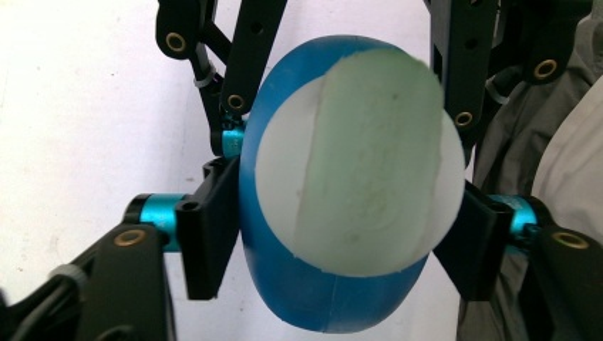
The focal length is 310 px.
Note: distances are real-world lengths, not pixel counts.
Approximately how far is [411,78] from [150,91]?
1.026 ft

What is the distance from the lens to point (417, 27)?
348mm

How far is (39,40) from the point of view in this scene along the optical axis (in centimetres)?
30.8

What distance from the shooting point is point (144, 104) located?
1.016 feet

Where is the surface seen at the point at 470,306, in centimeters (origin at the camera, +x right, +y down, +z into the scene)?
(18.6, 15.0, 33.9)

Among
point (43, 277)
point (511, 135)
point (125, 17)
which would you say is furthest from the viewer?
point (511, 135)

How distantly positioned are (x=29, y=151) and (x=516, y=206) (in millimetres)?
385

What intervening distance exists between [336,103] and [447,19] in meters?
0.057

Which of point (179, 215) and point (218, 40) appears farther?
point (218, 40)

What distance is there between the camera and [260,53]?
11.2 centimetres

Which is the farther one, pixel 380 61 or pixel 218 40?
pixel 218 40

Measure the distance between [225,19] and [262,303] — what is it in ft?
0.968

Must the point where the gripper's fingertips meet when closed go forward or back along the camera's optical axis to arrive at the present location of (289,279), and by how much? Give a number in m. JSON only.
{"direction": "back", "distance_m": 0.028}

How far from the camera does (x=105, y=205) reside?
11.62 inches

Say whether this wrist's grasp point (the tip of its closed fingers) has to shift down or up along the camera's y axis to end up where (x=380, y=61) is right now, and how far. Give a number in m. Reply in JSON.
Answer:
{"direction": "up", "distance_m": 0.029}

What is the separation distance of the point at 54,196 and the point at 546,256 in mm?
367

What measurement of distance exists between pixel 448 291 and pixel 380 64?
1.067 ft

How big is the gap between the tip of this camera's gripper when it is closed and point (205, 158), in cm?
22.3

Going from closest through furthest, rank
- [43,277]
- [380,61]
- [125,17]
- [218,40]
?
[380,61] < [218,40] < [43,277] < [125,17]

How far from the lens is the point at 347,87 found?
61 millimetres

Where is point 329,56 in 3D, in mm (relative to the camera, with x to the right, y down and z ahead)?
(7, -31, 83)

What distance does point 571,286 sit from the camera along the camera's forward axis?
5.5 cm

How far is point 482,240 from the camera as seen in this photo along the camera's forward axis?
77 mm

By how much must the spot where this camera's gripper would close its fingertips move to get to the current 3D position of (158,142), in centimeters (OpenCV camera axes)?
(-15.2, -3.5, 19.3)

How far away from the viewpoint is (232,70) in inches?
4.65

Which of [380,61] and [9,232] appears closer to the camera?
[380,61]

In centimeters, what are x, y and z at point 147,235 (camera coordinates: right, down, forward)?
(-3.5, 1.4, 6.9)
